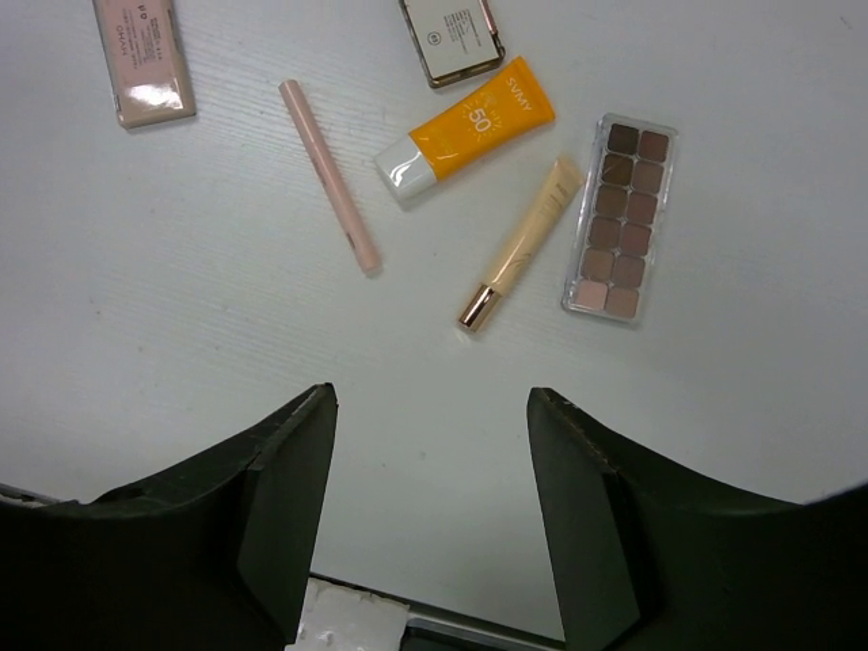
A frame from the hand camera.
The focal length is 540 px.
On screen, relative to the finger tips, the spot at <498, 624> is lower.
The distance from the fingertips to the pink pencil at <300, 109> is 0.25 metres.
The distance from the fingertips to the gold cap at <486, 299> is 0.19 metres.
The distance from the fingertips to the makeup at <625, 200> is 0.25 metres.
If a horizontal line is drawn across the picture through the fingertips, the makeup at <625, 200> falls above it.
